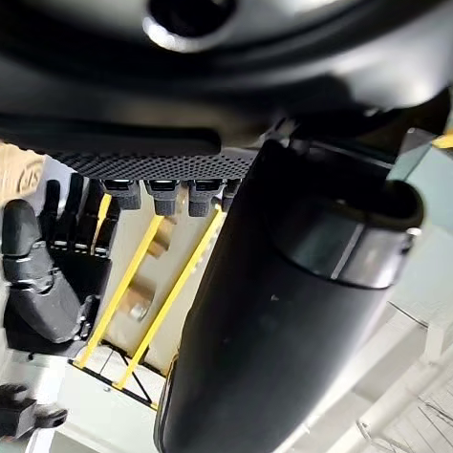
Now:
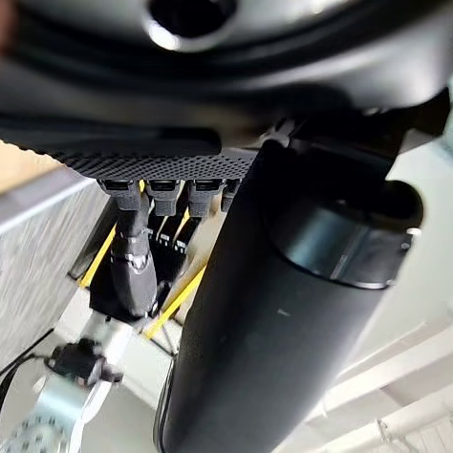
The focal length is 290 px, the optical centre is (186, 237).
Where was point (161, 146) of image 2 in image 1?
on the gripper
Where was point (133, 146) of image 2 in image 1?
on the gripper
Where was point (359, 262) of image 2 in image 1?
on the gripper
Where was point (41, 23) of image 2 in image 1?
on the gripper
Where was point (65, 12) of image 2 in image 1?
on the gripper
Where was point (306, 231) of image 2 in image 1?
on the gripper
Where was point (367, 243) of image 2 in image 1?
on the gripper
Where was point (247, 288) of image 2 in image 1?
on the gripper
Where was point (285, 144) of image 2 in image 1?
on the gripper
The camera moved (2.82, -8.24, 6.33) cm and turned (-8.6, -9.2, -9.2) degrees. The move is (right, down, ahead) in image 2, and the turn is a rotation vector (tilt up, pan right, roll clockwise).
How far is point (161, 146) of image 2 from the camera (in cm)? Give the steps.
In image 1: it moves with the camera, so can't triangulate
Depth ≈ 6.7 cm
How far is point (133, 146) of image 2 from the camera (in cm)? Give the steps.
In image 1: it moves with the camera, so can't triangulate
Depth ≈ 6.8 cm
